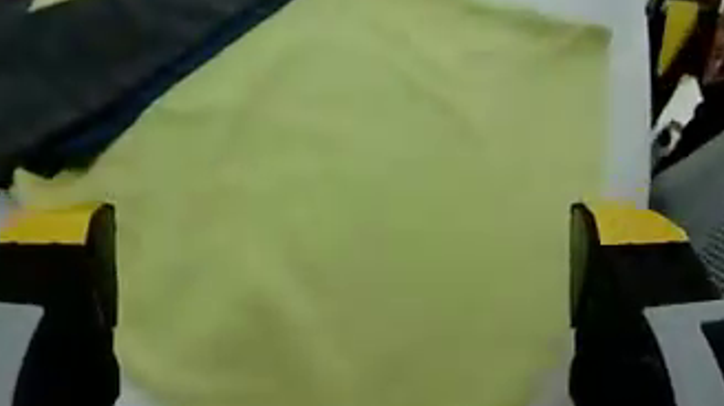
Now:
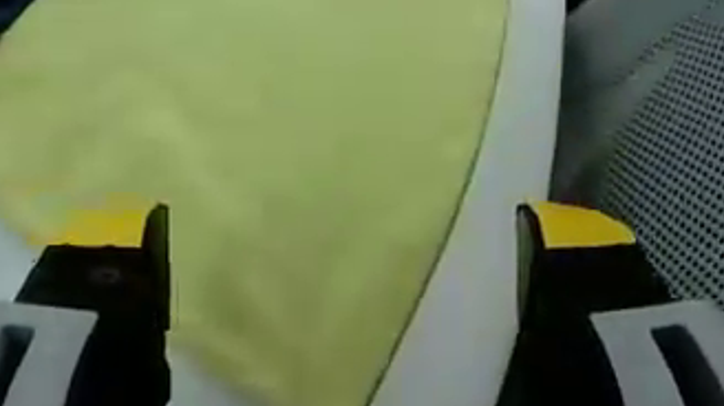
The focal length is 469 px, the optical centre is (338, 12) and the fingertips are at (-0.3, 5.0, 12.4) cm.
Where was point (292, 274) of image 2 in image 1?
out of view
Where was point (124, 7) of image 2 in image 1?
[232, 151]
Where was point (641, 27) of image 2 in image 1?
[720, 197]
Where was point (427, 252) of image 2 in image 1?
out of view
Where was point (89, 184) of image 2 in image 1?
[197, 327]
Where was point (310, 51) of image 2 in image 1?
[416, 217]
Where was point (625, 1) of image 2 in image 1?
[708, 171]
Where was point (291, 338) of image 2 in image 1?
out of view
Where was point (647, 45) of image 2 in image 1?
out of view
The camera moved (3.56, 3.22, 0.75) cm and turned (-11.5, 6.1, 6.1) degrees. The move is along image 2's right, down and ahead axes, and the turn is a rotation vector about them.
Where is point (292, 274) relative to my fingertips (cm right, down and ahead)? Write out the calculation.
Match in image 1: out of view, so can't triangulate
Depth by eye ≈ 14.0 cm
Right of the camera ≈ -1.5 cm
Down from the camera ≈ 8.8 cm
Offset = (right, down, depth) - fingertips = (-1.5, 8.8, 14.0) - (-0.3, 5.0, 12.4) = (-1.2, 3.8, 1.6) cm
If I closed now, would that point be between the fingertips? no
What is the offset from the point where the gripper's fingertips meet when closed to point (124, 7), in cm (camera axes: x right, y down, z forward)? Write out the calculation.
Match in image 1: (232, 151)
Lens distortion: too large to triangulate
Depth by eye ≈ 22.0 cm
Right of the camera ≈ -10.8 cm
Down from the camera ≈ -0.2 cm
Offset = (right, down, depth) - fingertips = (-10.8, -0.2, 22.0) - (-0.3, 5.0, 12.4) = (-10.5, -5.2, 9.6) cm
If I closed now, would that point be between the fingertips? no
